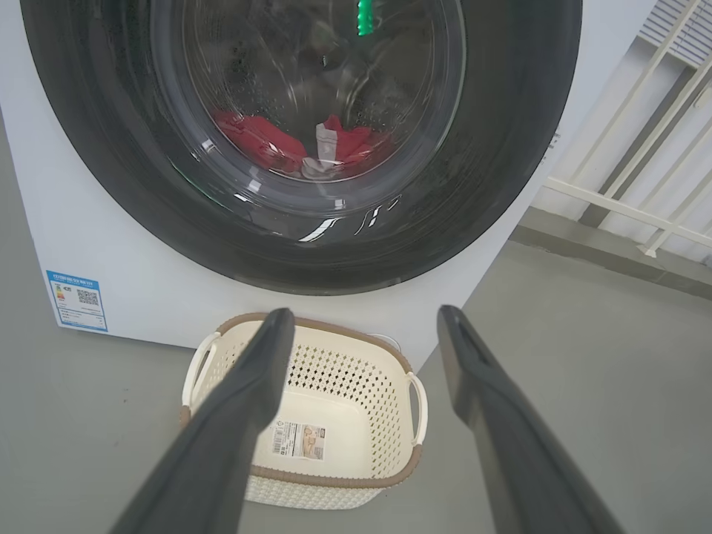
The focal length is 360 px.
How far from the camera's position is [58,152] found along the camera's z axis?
1.260 ft

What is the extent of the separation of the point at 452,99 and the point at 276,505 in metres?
0.51

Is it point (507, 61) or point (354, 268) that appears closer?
point (507, 61)

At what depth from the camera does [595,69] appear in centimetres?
35.6

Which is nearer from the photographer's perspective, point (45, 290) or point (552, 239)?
point (45, 290)

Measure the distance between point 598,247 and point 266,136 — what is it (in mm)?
1477

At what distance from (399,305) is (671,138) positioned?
5.026 ft

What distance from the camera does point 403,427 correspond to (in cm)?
48.1

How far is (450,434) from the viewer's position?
62.0cm

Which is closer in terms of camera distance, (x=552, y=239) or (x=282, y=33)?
(x=282, y=33)

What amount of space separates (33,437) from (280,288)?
36.3 centimetres

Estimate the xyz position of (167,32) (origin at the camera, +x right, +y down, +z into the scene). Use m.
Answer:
(-0.179, -0.224, 0.350)

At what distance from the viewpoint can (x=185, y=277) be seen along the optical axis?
0.49 m

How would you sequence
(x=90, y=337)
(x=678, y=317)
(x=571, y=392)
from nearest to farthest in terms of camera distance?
(x=90, y=337)
(x=571, y=392)
(x=678, y=317)

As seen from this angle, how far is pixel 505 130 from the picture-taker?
351mm

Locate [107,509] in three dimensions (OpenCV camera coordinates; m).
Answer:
(-0.291, 0.283, 0.402)

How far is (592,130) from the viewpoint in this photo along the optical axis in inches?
52.89

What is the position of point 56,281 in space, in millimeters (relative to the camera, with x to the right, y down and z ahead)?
(-406, 20, 488)

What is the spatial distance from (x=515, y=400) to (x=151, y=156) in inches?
16.18

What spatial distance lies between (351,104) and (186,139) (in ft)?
0.63

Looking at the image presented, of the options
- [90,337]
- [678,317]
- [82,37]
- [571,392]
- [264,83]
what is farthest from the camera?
[678,317]

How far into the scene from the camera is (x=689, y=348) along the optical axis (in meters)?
1.14

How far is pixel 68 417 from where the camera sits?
1.528ft
